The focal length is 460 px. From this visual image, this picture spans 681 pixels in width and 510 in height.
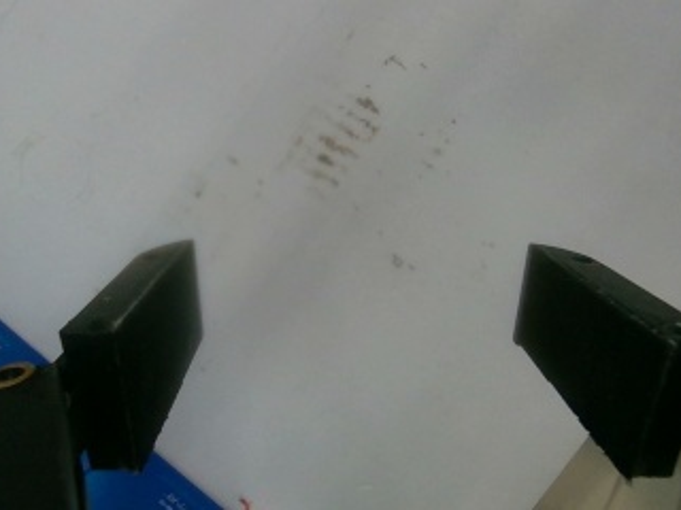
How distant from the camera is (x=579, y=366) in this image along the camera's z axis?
0.088m

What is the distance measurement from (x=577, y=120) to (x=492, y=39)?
0.075 metres

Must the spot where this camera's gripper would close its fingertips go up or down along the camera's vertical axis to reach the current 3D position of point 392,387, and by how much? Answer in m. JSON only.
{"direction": "down", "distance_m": 0.078}

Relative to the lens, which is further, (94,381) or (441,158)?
(441,158)

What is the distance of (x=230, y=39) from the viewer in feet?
0.998

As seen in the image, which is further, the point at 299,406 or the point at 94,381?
the point at 299,406

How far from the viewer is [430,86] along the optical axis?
0.996 feet

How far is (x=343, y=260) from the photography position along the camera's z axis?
0.301 meters

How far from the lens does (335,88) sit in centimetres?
30.3

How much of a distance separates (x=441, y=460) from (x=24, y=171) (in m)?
0.338

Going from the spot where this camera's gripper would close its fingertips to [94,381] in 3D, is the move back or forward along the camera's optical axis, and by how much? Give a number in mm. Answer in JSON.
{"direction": "back", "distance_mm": 45}

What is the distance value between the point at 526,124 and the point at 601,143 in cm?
4.8

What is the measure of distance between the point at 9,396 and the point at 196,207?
25.2cm

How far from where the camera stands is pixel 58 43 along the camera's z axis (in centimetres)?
30.4

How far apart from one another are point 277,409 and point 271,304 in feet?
0.223

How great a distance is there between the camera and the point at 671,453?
0.074m

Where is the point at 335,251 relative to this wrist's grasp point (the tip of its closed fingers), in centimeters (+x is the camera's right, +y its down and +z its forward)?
(-0.7, -1.0, 18.7)

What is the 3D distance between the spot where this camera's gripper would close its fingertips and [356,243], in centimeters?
18.8

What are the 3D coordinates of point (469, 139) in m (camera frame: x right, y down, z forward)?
(0.082, -0.075, 0.303)

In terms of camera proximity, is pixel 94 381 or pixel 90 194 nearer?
pixel 94 381

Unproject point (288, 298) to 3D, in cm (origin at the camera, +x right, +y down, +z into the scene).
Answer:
(-3.4, 2.8, 30.0)

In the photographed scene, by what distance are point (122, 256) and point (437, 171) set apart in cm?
21.5

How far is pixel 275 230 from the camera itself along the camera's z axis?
301 millimetres

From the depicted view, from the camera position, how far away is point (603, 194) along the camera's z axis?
30.2 cm

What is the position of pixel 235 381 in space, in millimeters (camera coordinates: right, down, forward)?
(-69, 83, 298)
